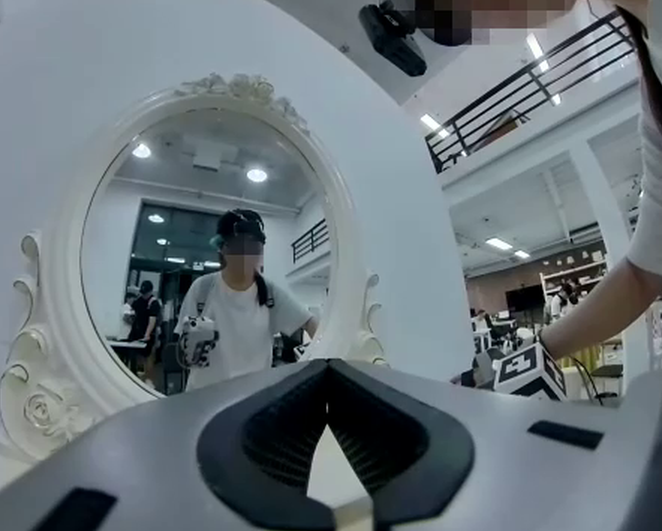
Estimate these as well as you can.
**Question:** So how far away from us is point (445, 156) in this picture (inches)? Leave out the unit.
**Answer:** 118.9

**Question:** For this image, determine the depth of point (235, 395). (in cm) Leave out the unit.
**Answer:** 7.4

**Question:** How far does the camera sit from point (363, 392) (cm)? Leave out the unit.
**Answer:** 8.1

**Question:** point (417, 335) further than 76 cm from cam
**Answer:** nope

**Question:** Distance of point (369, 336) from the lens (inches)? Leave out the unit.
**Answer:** 16.9

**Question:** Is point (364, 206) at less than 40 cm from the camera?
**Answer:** nope

